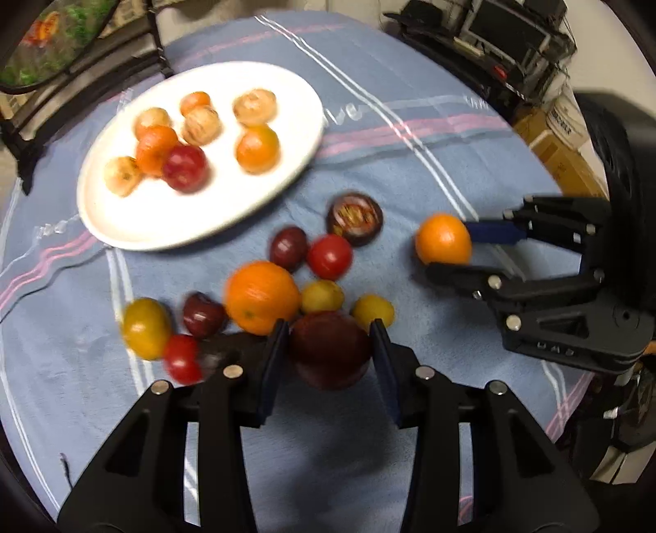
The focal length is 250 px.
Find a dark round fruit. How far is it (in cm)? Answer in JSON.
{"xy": [288, 250], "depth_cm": 15.2}
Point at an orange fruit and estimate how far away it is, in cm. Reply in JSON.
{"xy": [260, 293], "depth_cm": 13.1}
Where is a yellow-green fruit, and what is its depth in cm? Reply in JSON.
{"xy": [146, 324], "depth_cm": 12.2}
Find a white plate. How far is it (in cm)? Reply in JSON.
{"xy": [158, 217], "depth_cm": 17.2}
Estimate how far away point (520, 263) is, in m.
0.190
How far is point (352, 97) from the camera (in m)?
0.249
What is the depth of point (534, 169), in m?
0.249
